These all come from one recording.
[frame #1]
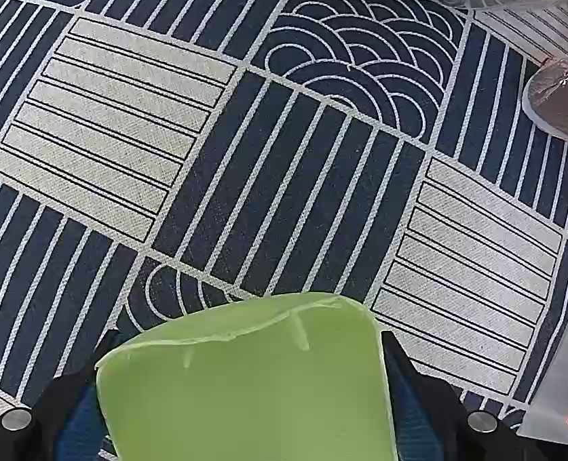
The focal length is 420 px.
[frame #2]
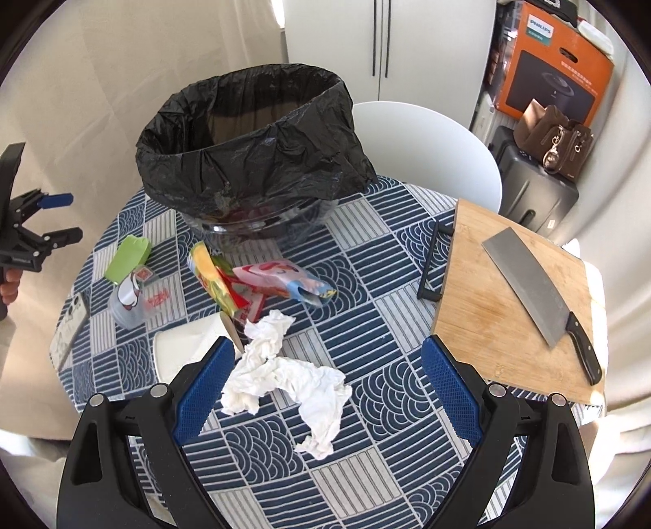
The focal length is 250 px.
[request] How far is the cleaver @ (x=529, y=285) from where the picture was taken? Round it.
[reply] about 0.25m
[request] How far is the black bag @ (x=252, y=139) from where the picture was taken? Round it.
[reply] about 0.16m
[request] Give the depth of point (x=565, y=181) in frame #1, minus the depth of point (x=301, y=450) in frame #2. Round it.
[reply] -0.05m
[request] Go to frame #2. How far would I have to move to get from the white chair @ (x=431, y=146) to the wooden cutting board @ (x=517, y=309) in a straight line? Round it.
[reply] about 0.35m
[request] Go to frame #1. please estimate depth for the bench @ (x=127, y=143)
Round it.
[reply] about 0.13m
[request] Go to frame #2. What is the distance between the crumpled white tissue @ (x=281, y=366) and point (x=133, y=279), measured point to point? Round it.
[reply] about 0.21m
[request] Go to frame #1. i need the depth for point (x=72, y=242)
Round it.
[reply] about 0.12m
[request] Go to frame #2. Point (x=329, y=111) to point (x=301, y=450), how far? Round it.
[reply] about 0.31m
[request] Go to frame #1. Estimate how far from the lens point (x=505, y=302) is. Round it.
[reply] about 0.14m
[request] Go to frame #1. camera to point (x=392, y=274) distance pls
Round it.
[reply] about 0.13m
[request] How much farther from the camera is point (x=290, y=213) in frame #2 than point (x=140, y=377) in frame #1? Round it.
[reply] 0.17m
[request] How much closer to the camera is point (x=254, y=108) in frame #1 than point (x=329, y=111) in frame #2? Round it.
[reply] 0.05m
